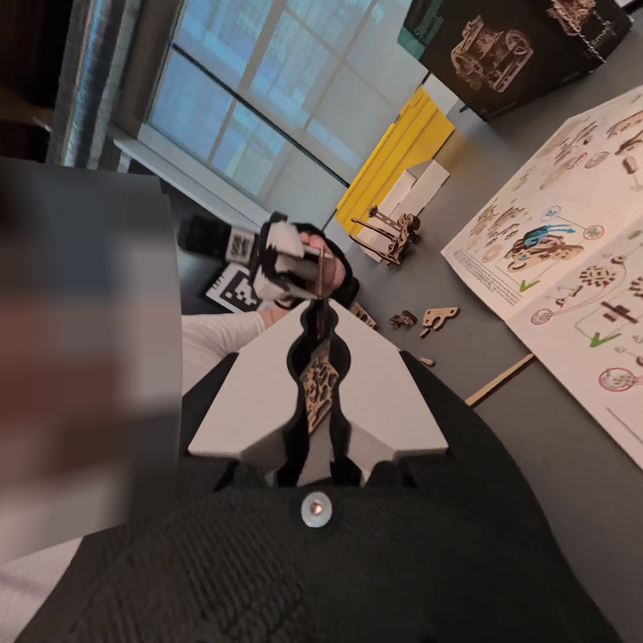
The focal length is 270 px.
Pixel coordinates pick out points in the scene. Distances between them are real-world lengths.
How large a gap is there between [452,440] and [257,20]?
11.420ft

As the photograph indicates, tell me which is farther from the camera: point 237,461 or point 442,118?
point 442,118

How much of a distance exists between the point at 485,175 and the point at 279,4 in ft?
10.49

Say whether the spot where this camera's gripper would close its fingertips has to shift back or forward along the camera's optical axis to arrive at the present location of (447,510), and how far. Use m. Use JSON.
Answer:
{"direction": "back", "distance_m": 0.103}

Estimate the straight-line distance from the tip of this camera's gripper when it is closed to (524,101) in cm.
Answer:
38.0

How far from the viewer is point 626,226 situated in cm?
13.3

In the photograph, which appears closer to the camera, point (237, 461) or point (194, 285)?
point (237, 461)

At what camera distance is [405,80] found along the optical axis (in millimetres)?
2409

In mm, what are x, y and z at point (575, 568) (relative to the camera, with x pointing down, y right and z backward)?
(80, 82, -87)

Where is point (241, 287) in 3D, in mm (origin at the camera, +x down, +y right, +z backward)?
(-138, -325, -1092)

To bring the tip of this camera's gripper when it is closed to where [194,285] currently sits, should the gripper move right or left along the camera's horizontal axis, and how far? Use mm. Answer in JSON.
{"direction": "left", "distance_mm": 751}

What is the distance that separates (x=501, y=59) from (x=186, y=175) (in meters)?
3.22

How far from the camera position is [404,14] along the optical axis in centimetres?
222.5

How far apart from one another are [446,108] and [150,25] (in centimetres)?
262.1

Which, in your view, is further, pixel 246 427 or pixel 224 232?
pixel 224 232

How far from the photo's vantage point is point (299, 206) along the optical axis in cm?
294.9

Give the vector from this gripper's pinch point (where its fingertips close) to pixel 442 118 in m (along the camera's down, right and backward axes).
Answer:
(-0.383, 0.238, -0.372)

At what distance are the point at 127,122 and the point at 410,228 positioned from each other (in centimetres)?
349.1

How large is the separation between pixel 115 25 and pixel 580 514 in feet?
10.22

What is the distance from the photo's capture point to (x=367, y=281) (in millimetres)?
471

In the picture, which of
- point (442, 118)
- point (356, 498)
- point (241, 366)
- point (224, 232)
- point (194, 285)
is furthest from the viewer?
point (194, 285)

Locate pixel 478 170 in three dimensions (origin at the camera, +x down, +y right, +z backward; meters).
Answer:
(-0.185, 0.193, -0.332)

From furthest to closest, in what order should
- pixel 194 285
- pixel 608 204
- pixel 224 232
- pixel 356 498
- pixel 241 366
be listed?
pixel 194 285, pixel 224 232, pixel 608 204, pixel 241 366, pixel 356 498

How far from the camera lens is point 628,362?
0.10m

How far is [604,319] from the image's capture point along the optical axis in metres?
0.12

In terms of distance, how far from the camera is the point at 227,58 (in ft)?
7.97

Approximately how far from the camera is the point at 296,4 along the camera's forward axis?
7.372 ft
